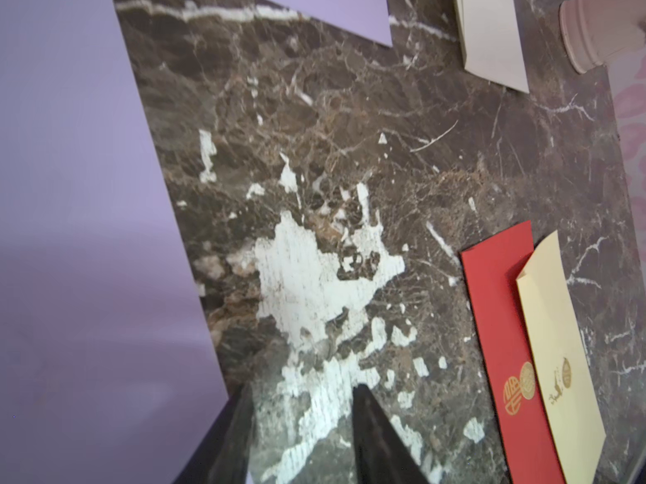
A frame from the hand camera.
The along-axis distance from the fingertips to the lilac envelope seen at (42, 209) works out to 0.019 meters.
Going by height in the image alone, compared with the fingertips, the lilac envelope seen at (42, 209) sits higher.
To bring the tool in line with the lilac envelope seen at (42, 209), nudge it left.
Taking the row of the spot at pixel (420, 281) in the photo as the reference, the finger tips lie below it.
